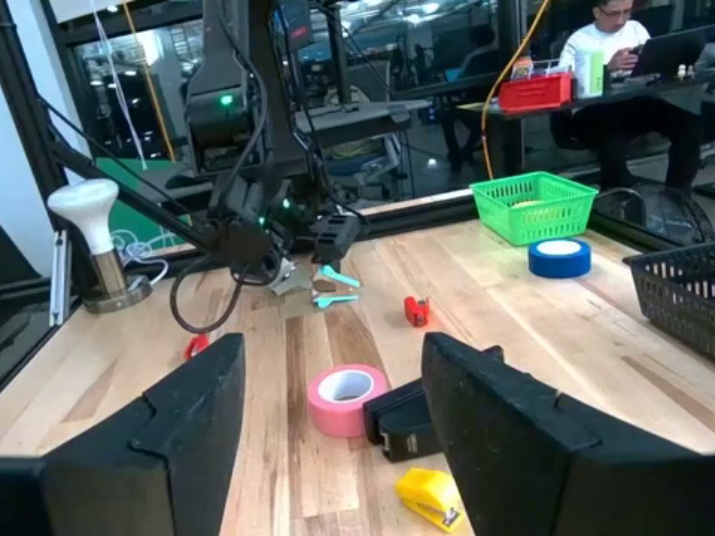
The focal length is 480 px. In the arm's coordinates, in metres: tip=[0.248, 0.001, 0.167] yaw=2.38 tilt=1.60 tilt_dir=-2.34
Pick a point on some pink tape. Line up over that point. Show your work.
Pink tape: pixel (347, 386)
Where the gripper would land: below the image
Error right in the image ~ -0.002 m
Error up in the image ~ 0.226 m
Image right, in the arm's axes = (cos(yaw), sin(yaw)) = (cos(2.38), sin(2.38)) = (-0.724, 0.690)
Image up, in the arm's axes = (-sin(yaw), cos(yaw)) = (-0.690, -0.724)
Move = error right * image right + error up * image up = -0.002 * (-0.724, 0.690) + 0.226 * (-0.690, -0.724) = (-0.154, -0.165) m
New position = tip + move = (0.248, 0.001) + (-0.154, -0.165) = (0.094, -0.164) m
Distance to move = sqrt((-0.154)**2 + (-0.165)**2) = 0.226 m
Lined up before moving (within 0.02 m)? 0.226 >= 0.02, so no
